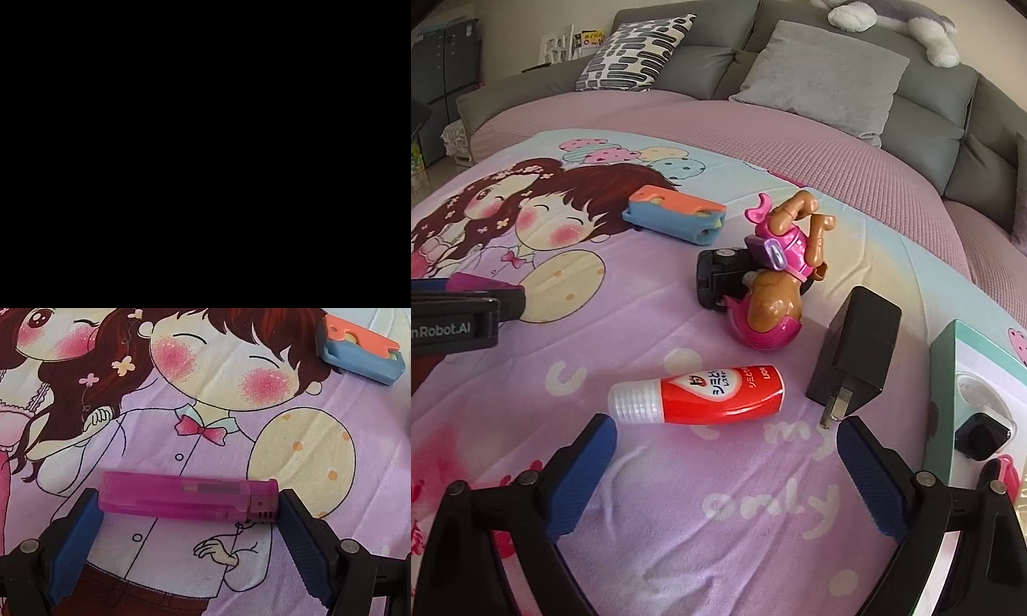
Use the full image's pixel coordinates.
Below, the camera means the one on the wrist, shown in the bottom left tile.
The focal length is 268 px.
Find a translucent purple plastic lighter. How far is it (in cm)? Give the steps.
Position in the image: (188, 496)
Opposite edges: (188, 520), (190, 476)
Size in pixels = sqrt((190 - 188)^2 + (520 - 476)^2) = 44 px
Real size ≈ 1.9 cm
Distance from the camera = focal length * real size / size in pixels = 268 * 1.9 / 44 = 11.6 cm
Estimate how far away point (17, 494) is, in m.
0.110
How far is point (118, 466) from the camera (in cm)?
12.3
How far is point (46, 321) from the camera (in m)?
0.164
